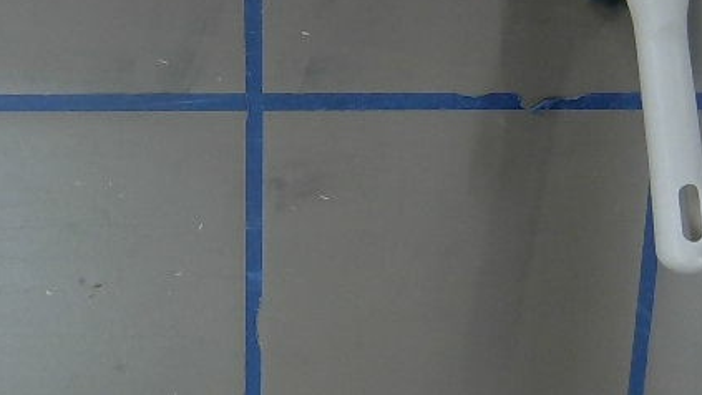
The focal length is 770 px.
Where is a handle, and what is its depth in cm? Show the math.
Pixel: (677, 185)
Endpoints: (664, 27), (687, 272)
Span in pixels = sqrt((687 - 664)^2 + (272 - 27)^2) = 246 px
True span: about 12.1 cm
Distance = focal length * true span / span in pixels = 770 * 12.1 / 246 = 37.9 cm
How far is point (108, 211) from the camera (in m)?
0.450
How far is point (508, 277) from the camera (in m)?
0.462
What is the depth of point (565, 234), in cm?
45.8
